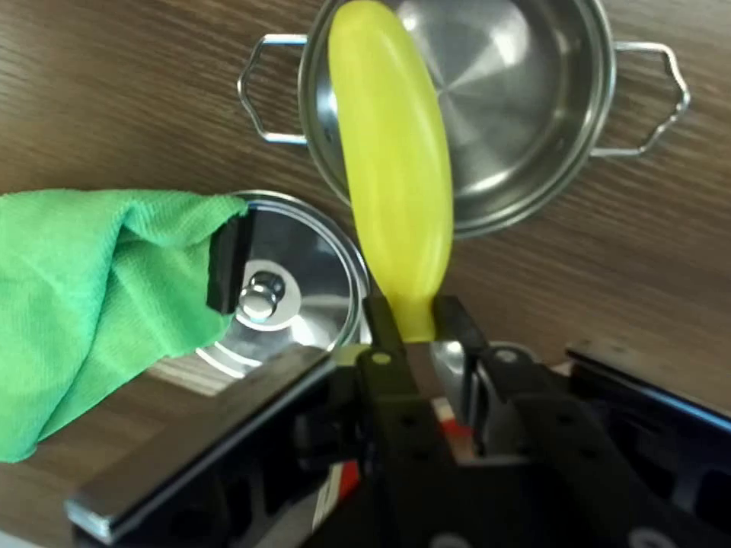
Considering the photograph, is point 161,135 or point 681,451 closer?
point 681,451

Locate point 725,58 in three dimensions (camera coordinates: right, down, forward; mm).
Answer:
(128, -77, 210)

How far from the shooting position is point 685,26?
208 millimetres

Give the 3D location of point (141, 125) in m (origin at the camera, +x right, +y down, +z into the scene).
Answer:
(-0.102, -0.067, 0.247)

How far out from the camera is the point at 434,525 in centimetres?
7.2

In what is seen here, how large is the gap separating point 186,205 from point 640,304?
0.201 m

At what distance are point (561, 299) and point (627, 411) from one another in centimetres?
14.4

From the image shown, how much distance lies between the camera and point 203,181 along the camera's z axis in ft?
0.828

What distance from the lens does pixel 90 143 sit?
25.3 cm

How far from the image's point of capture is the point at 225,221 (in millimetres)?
238

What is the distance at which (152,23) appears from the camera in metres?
0.229

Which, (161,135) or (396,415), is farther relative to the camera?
(161,135)

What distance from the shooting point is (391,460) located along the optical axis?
88mm

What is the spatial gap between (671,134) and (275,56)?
157 millimetres

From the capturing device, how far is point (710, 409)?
0.110 m

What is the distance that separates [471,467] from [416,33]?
172 millimetres

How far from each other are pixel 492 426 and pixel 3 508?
379 millimetres

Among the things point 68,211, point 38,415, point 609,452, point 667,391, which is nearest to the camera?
point 609,452

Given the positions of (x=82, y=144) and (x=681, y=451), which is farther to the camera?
(x=82, y=144)

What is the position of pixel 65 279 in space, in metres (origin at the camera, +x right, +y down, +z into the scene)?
(-0.136, 0.003, 0.244)

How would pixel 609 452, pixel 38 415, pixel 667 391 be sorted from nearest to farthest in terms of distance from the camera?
pixel 609 452 < pixel 667 391 < pixel 38 415

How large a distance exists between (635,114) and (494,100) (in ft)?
0.174

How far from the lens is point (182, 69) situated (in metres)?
0.235
